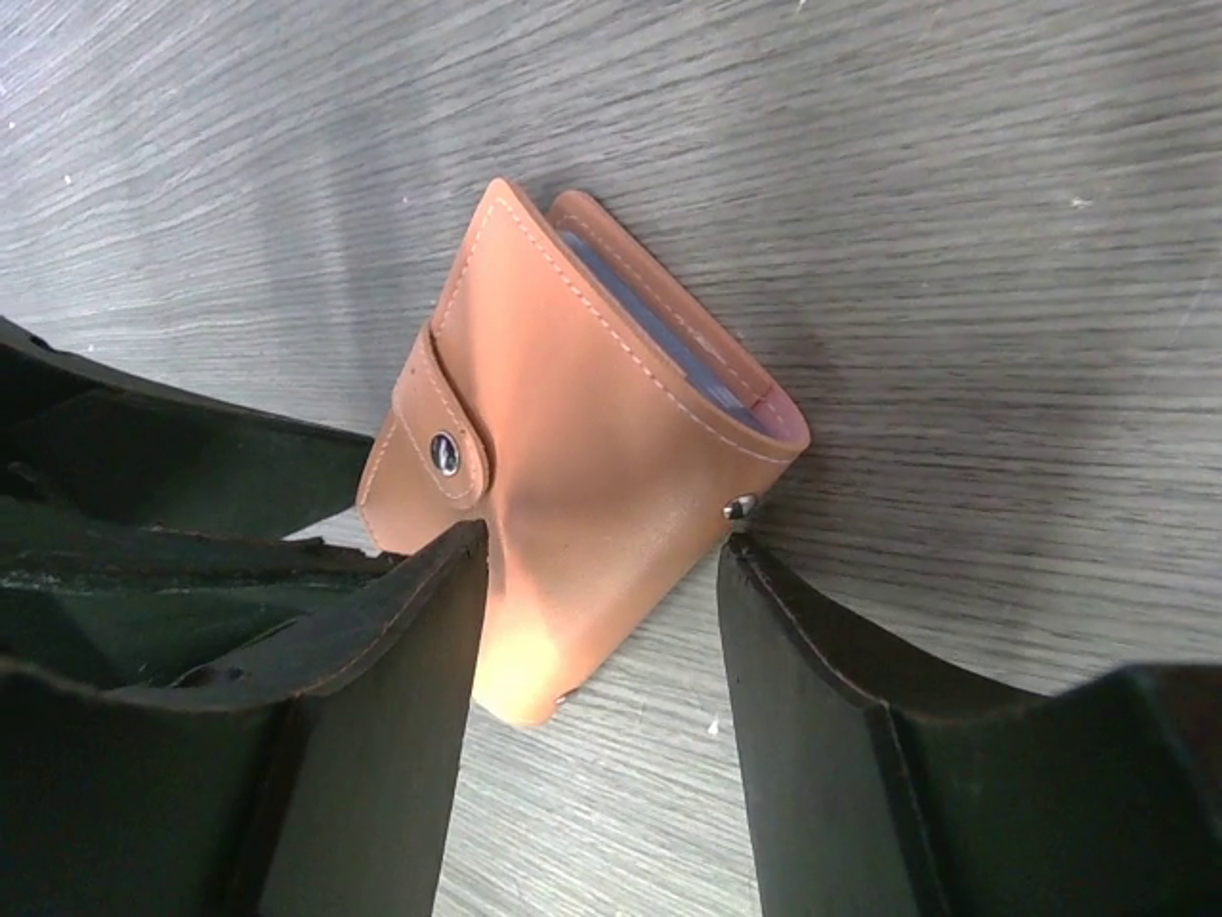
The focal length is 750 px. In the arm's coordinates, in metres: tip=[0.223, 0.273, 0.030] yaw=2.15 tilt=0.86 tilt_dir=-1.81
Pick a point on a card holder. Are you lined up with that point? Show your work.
Card holder: pixel (545, 419)
Where the gripper would land if lowered straight down: (599, 548)
Error right in the image ~ -0.009 m
Error up in the image ~ 0.026 m
Image right, in the arm's axes = (cos(yaw), sin(yaw)) = (cos(2.15), sin(2.15)) = (-0.547, 0.837)
Image up, in the arm's axes = (-sin(yaw), cos(yaw)) = (-0.837, -0.547)
Move = error right * image right + error up * image up = -0.009 * (-0.547, 0.837) + 0.026 * (-0.837, -0.547) = (-0.017, -0.022) m
Target = tip + move = (0.223, 0.273) + (-0.017, -0.022) = (0.206, 0.251) m
Length of the move = sqrt((-0.017)**2 + (-0.022)**2) = 0.028 m
Lined up (within 0.02 m)? 0.028 >= 0.02, so no
